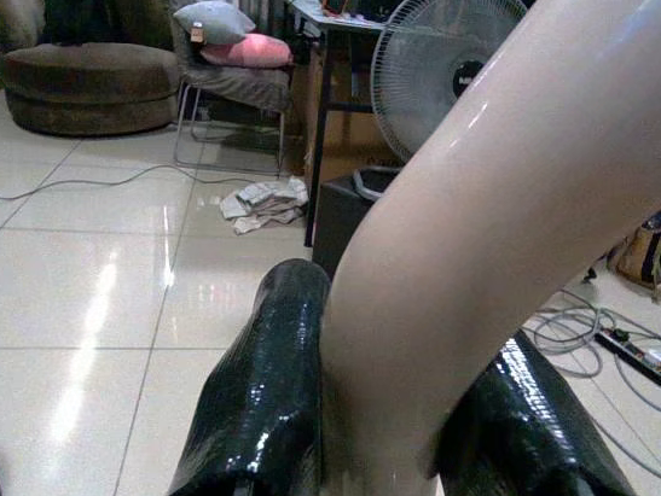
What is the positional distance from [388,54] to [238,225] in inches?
29.66

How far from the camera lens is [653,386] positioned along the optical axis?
1.20m

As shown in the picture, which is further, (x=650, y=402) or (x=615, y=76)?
(x=650, y=402)

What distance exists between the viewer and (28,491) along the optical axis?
810 millimetres

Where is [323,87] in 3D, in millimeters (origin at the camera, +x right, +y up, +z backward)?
(-18, 423, -1297)

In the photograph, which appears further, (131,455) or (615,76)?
(131,455)

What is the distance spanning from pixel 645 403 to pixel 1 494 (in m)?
1.30

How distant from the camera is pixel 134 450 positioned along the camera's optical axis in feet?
2.91

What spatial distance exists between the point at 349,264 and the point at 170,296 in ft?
4.13

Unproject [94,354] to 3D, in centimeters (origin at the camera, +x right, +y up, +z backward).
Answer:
(-50.8, -23.0, -105.9)

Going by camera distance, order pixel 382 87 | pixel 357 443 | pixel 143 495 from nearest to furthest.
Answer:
pixel 357 443, pixel 143 495, pixel 382 87

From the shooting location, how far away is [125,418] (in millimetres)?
940

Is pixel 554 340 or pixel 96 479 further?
pixel 554 340

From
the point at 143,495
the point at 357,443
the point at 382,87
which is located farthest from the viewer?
the point at 382,87

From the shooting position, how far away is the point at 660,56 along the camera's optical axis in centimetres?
7.1

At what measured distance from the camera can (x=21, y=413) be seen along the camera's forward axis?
92.1 cm

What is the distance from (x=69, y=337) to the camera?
1.09 meters

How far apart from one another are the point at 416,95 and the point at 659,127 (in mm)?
1074

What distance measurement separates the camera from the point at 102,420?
93.0 cm

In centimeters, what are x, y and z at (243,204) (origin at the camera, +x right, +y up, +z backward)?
(-29.1, 14.6, -165.5)

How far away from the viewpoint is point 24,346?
1.05 metres

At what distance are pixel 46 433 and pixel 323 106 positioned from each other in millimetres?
974

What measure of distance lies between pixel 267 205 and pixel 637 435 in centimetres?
116.7
